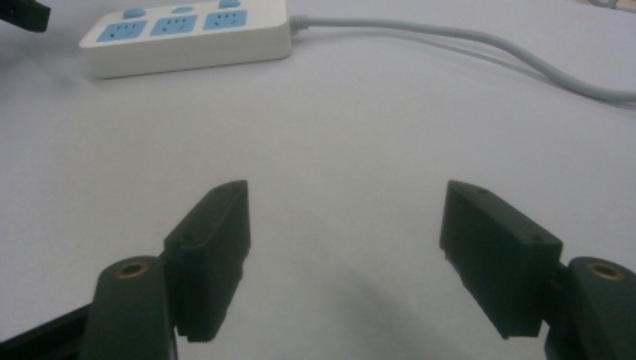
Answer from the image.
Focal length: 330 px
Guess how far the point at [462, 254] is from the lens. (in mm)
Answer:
89
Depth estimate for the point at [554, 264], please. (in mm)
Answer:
68
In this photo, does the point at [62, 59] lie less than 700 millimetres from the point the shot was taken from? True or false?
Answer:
true
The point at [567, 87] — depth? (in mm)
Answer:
227
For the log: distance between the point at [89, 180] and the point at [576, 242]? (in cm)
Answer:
26.4
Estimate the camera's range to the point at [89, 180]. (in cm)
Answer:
19.3
